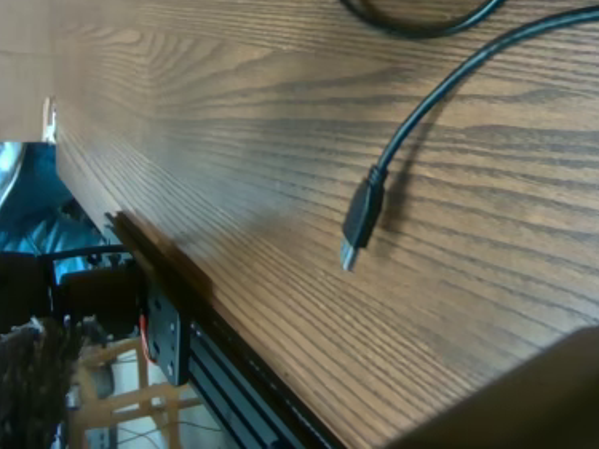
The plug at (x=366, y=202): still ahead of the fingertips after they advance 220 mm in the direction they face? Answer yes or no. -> no
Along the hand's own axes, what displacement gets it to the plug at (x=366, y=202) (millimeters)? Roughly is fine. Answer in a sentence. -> It's 13 mm to the right, 46 mm down and 137 mm forward.
